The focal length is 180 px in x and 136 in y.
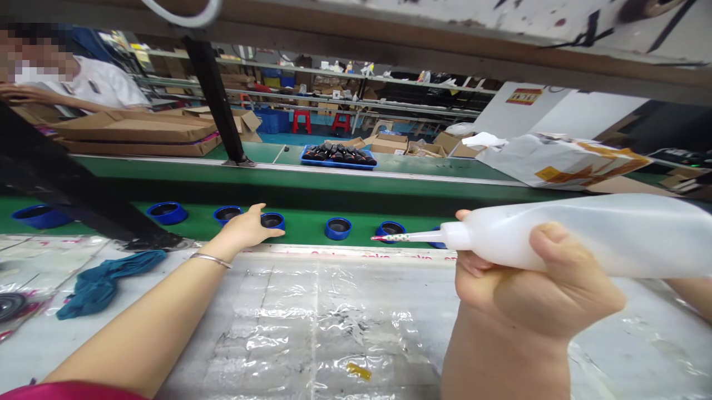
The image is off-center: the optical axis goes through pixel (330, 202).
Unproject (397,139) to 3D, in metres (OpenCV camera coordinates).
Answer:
(0.862, -1.084, 2.261)

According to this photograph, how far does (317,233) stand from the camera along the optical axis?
458 millimetres

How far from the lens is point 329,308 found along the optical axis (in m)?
0.28

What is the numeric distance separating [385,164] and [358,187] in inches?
10.78

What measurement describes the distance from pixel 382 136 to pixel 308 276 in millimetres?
2449

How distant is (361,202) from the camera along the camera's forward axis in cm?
67.3

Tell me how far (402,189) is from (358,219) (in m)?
0.24

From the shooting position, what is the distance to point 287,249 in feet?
1.21

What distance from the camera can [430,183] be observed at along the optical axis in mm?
668

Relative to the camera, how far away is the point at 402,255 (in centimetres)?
38.7

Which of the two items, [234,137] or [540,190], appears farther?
[540,190]

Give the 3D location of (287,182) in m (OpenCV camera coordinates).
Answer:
(-0.161, -0.102, 0.663)

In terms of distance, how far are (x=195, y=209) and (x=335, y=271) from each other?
15.96 inches

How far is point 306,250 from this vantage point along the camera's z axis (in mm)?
371

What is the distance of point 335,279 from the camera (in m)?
0.32

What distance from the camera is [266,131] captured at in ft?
10.42

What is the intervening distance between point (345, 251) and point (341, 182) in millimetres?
368

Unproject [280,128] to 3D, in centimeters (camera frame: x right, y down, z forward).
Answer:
(-96.1, -191.2, 337.7)

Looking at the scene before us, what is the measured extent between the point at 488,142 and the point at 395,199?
33.61 inches
